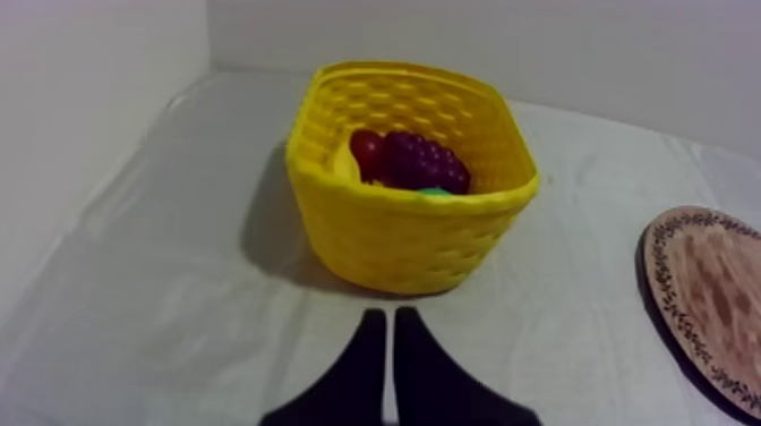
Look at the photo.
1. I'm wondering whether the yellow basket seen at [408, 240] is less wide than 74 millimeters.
nope
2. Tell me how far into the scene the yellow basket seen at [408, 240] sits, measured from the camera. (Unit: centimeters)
The yellow basket seen at [408, 240] sits 31 centimeters from the camera.
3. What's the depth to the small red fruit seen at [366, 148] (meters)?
Looking through the camera, the small red fruit seen at [366, 148] is about 0.45 meters away.
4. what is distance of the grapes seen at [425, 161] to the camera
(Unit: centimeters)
The distance between the lens and the grapes seen at [425, 161] is 43 centimeters.
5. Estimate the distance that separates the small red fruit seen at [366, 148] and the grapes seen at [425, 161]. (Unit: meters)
The distance of the small red fruit seen at [366, 148] from the grapes seen at [425, 161] is about 0.06 meters.
